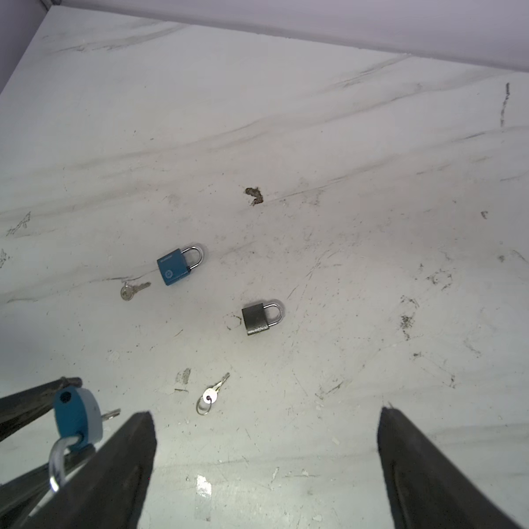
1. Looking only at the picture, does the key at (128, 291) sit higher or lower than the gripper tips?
higher
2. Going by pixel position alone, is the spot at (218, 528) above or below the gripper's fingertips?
below
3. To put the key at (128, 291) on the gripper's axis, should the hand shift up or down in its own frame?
down
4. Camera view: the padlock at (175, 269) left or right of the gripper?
left
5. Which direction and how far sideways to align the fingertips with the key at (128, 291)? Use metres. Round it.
left 0.18 m
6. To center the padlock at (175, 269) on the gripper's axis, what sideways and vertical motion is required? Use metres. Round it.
left 0.11 m, then down 0.11 m
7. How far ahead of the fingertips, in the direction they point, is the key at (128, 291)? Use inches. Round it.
approximately 11 in
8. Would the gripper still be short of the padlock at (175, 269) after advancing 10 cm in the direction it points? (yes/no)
yes
